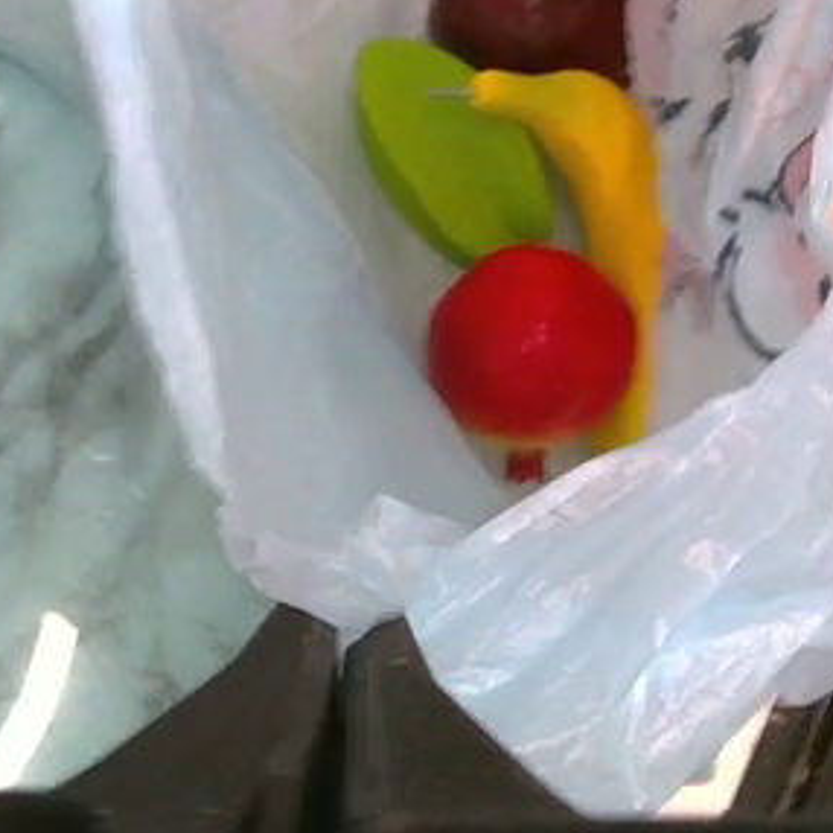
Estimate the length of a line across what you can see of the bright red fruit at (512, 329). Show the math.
Real size ≈ 7.0 cm
Endpoints: (462, 276), (598, 420)
Size in pixels = √((598 − 462)² + (420 − 276)²) = 198 px
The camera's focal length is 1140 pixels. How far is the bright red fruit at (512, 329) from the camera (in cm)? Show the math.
Depth = focal length × real size ÷ size in pixels = 1140 × 7.0 ÷ 198 = 40.3 cm
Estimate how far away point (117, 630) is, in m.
0.42
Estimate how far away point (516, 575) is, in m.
0.15
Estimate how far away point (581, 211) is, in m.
0.41
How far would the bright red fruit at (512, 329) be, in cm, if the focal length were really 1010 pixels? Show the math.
Depth = focal length × real size ÷ size in pixels = 1010 × 7.0 ÷ 198 = 35.7 cm
